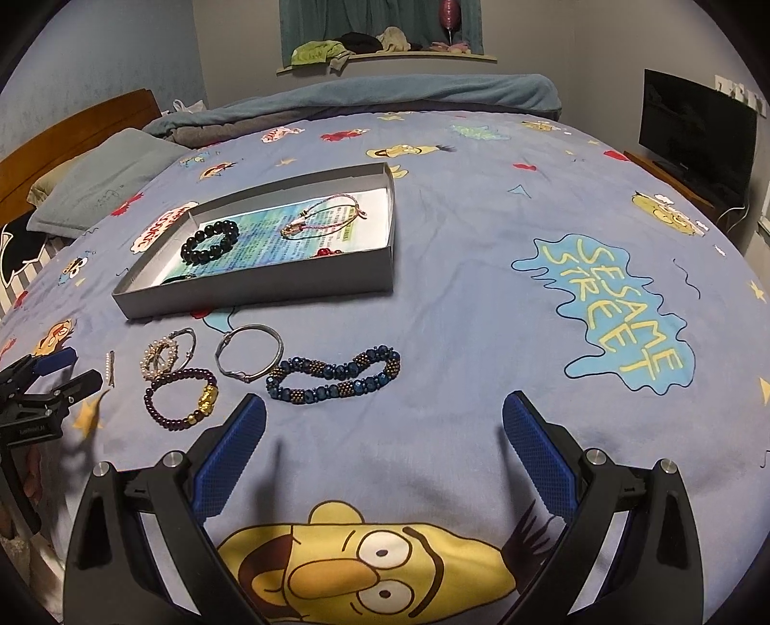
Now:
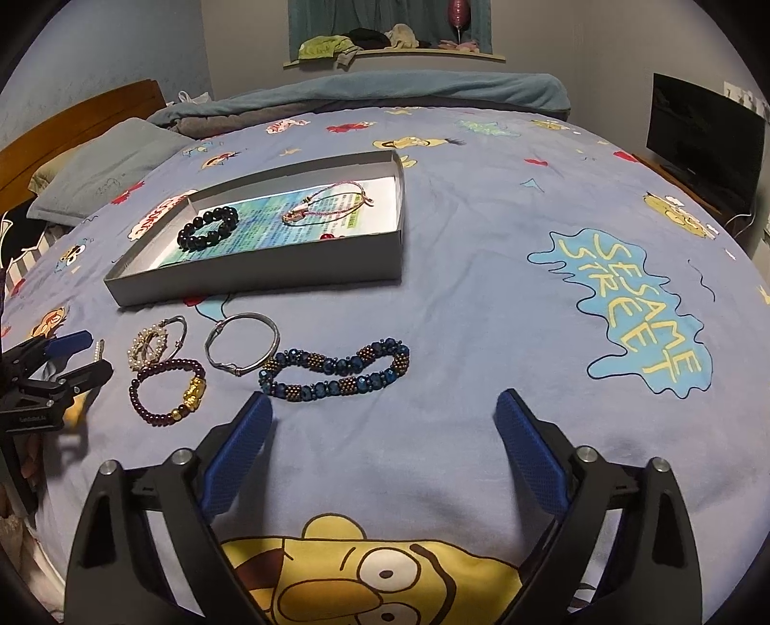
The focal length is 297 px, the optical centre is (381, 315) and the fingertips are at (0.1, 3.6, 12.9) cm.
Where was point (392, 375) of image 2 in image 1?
[385, 378]
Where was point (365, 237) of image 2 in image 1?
[358, 253]
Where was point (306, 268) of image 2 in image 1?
[305, 281]
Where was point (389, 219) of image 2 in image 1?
[381, 233]
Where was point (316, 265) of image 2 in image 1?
[314, 278]
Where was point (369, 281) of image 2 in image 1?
[363, 293]
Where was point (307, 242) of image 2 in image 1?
[305, 257]
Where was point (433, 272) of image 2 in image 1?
[422, 283]
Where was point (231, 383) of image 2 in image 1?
[241, 389]
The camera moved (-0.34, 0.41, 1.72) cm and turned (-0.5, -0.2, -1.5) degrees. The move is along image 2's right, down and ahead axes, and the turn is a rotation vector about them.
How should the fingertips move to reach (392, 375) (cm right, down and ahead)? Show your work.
Match in image 1: (385, 378)
Lens distortion: small
With the camera's turn undone = (385, 378) rotated by (0.5, 0.2, 1.5) degrees = (384, 375)
Shift in x = 384 - 392 = -8 px, too small to triangulate
Estimated depth ≈ 13.7 cm
Right of the camera = (x - centre x) * depth / focal length = (392 - 381) * 13.7 / 297 = 0.5 cm
Down from the camera = (y - centre y) * depth / focal length = (375 - 315) * 13.7 / 297 = 2.8 cm
From the fingertips = (right, down, depth) - fingertips = (0.5, 2.8, 13.7) - (0.1, 3.6, 12.9) = (0.4, -0.8, 0.8) cm
Would the fingertips close on that exact spot? maybe
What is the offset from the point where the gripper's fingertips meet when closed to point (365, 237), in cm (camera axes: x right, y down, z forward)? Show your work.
Match in image 1: (358, 253)
Lens distortion: too large to triangulate
Estimated depth ≈ 16.6 cm
Right of the camera = (x - centre x) * depth / focal length = (365 - 381) * 16.6 / 297 = -0.9 cm
Down from the camera = (y - centre y) * depth / focal length = (237 - 315) * 16.6 / 297 = -4.4 cm
From the fingertips = (right, down, depth) - fingertips = (-0.9, -4.4, 16.6) - (0.1, 3.6, 12.9) = (-1.0, -8.0, 3.7) cm
Would the fingertips close on that exact spot? no
